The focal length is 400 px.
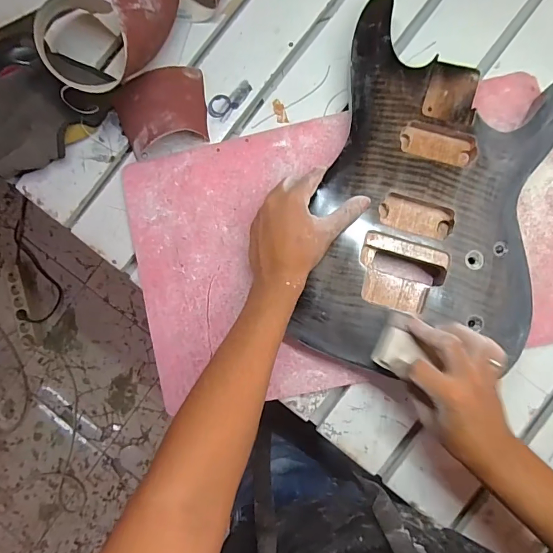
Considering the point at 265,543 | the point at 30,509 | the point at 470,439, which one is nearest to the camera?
the point at 470,439

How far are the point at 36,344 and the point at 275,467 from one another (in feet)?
3.667

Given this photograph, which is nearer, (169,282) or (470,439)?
(470,439)

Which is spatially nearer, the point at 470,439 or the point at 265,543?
the point at 470,439

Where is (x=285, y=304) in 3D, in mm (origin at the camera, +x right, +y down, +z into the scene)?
(9, 28, 397)

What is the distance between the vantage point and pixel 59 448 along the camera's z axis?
1322mm

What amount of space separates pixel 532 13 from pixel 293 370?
55.6 cm

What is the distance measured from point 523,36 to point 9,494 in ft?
5.874

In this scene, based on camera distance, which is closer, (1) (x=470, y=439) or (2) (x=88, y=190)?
(1) (x=470, y=439)

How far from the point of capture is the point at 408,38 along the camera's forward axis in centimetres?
51.6

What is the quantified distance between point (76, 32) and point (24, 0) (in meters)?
0.099

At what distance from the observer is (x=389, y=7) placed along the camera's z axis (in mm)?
474

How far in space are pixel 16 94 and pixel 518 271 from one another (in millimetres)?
666

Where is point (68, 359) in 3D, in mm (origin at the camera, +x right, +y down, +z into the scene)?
(-711, 283, 1351)

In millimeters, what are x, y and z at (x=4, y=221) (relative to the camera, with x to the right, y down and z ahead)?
(-967, -197, 1408)

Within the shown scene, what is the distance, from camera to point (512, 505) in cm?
35.1

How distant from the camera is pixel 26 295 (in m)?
1.341

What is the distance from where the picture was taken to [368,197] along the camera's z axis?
1.469 ft

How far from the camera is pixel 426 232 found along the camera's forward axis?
46.7 centimetres

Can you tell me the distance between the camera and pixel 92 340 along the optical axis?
1.342 meters

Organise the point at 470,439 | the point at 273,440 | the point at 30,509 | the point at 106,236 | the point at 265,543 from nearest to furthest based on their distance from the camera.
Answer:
the point at 470,439, the point at 265,543, the point at 106,236, the point at 273,440, the point at 30,509

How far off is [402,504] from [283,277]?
0.325 meters

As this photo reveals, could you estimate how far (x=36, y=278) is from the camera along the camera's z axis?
136.4 centimetres
